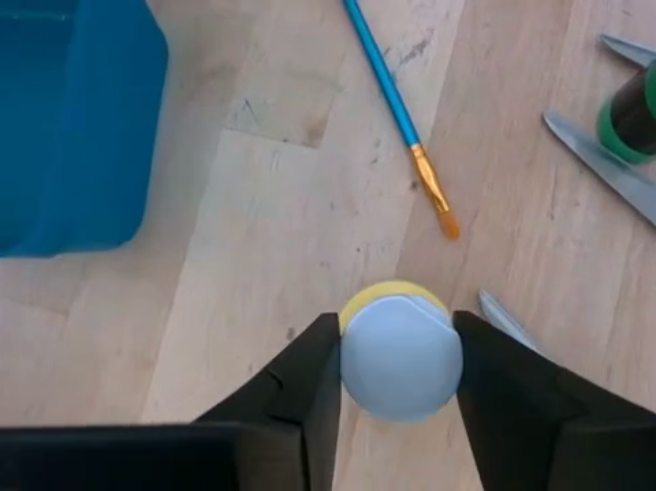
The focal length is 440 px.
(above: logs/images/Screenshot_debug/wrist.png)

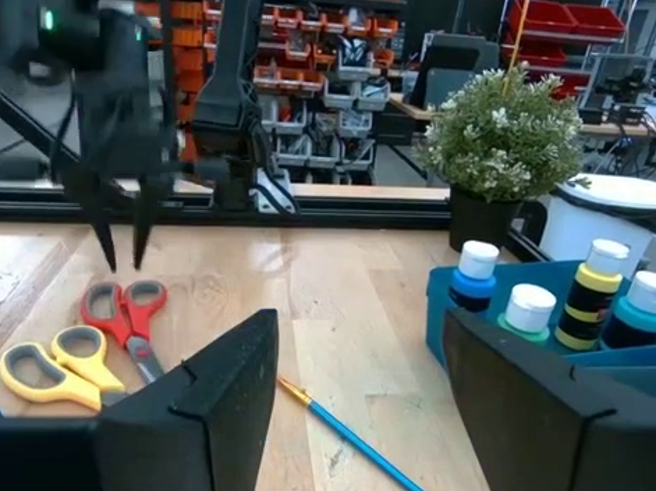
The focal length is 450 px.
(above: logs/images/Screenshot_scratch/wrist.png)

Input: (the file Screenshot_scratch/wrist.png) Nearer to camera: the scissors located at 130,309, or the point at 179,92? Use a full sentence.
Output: Of the scissors located at 130,309 and the point at 179,92, the one in front from the camera's view is the scissors located at 130,309.
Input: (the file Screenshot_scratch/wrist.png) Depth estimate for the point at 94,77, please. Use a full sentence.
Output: Along the camera's viewing axis, the point at 94,77 is 33.2 cm out.
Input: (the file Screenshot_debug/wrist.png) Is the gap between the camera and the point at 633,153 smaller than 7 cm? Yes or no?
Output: no
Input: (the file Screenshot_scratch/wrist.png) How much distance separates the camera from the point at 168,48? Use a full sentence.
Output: The camera sees the point at 168,48 at a depth of 215.8 cm.
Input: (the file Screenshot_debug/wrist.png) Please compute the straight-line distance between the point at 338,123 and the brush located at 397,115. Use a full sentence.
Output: The actual distance between the point at 338,123 and the brush located at 397,115 is close to 2.7 cm.
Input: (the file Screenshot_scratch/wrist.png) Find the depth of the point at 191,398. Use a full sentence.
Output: The point at 191,398 sits 6.2 cm from the camera.
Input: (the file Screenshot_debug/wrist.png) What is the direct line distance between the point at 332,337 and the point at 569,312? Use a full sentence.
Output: Going straight from the point at 332,337 to the point at 569,312 covers 13.6 cm.
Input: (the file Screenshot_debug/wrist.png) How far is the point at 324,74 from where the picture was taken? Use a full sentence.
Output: The depth at the point at 324,74 is 20.3 cm.
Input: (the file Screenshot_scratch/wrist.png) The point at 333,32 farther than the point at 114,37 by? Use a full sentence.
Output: Measured from the camera, the point at 333,32 sits behind the point at 114,37 by 167.9 cm.
